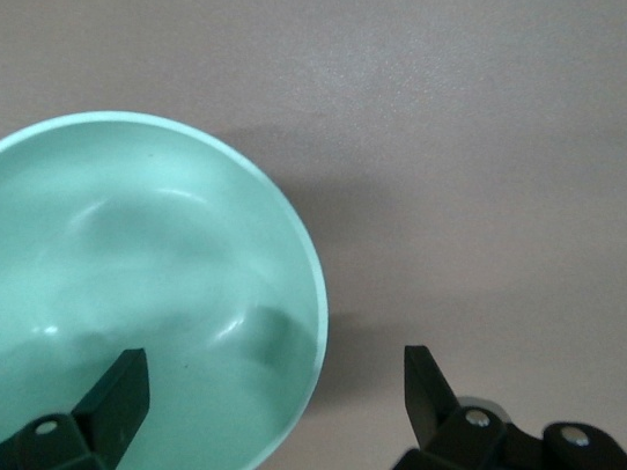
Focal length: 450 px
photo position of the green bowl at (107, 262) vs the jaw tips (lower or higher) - Higher.
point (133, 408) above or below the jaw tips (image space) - Below.
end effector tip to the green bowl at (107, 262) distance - 81 mm.
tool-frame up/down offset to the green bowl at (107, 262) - 29 mm up.
